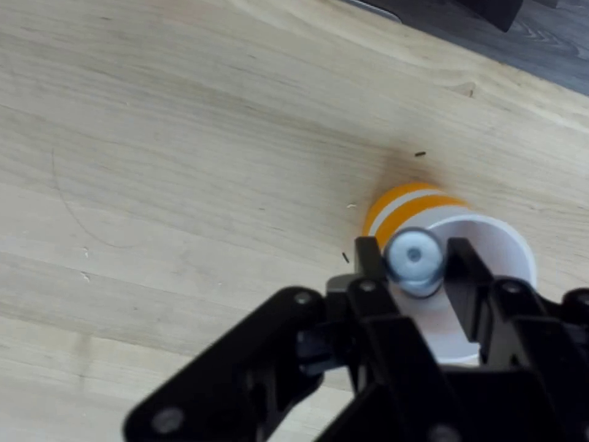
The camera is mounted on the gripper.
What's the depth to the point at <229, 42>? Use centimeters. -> 24.6 centimeters.
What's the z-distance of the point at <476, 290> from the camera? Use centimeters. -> 13.2 centimeters.
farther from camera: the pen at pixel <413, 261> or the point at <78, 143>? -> The point at <78, 143>.
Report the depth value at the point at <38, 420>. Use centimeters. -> 31.5 centimeters.
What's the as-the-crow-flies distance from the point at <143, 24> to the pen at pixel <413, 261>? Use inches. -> 7.5 inches.
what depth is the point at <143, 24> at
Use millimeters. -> 243 millimeters.
